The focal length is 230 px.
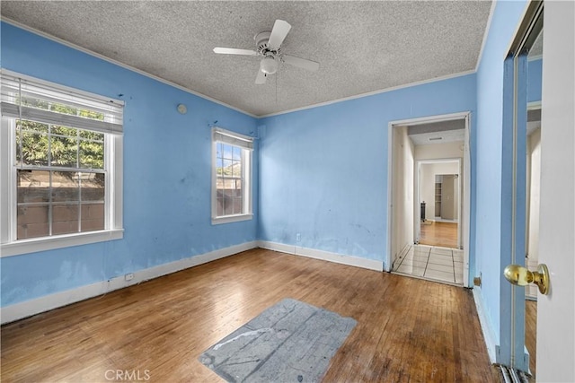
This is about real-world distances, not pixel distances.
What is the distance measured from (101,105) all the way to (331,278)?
343 centimetres

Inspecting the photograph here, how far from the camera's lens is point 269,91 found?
11.5 ft

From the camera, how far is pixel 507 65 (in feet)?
4.89

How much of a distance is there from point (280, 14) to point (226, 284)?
2.86m

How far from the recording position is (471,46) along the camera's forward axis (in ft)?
7.73

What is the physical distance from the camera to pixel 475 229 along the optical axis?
109 inches

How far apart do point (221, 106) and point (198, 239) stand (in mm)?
2233

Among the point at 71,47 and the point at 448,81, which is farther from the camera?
the point at 448,81

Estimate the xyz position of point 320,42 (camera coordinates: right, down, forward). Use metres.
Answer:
(0.32, -1.46, 2.30)

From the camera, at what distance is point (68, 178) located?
2.45 metres

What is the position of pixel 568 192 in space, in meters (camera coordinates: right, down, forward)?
(0.57, 0.00, 0.47)

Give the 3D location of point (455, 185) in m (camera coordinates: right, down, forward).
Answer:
(6.17, -0.23, 8.60)

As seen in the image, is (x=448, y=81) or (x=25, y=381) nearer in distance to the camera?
(x=25, y=381)

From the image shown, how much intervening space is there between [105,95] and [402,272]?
14.3 ft

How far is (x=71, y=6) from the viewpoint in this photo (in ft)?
6.15

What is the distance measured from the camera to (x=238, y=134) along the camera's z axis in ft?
13.9

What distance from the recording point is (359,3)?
1.81 metres

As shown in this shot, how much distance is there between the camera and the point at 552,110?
0.55m

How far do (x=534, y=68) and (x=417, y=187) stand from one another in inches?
193

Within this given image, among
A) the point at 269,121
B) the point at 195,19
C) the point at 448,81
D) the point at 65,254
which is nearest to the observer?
the point at 195,19

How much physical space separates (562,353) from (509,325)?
141 centimetres

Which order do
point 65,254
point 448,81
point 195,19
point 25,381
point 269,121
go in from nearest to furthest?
point 25,381 < point 195,19 < point 65,254 < point 448,81 < point 269,121
